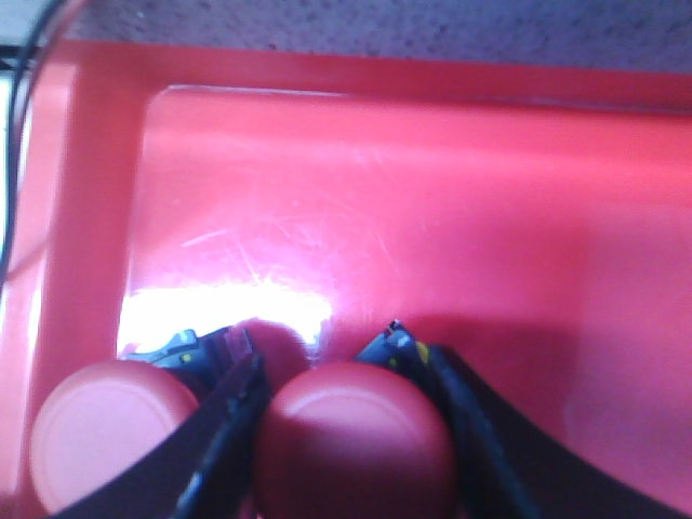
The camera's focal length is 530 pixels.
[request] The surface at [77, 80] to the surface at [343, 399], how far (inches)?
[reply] About 5.8 inches.
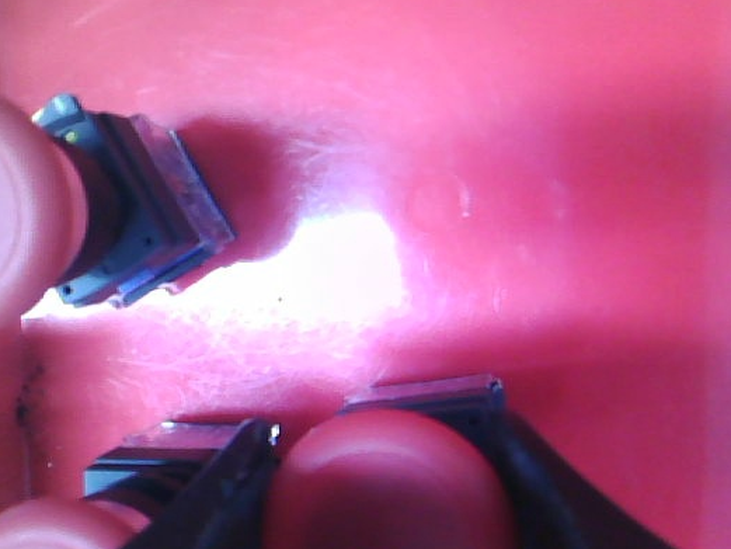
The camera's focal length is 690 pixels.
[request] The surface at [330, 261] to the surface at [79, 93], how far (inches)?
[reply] About 3.1 inches.
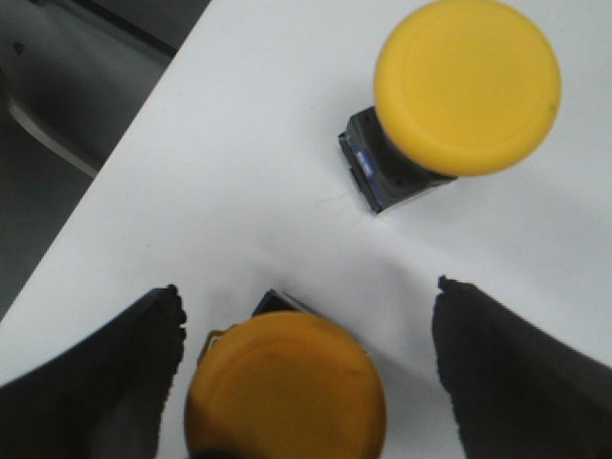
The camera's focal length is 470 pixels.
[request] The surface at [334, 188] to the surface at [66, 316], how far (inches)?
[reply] About 4.1 inches.
